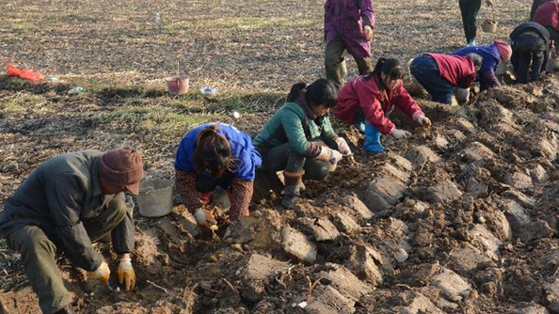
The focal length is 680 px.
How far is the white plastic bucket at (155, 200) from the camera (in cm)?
453.1
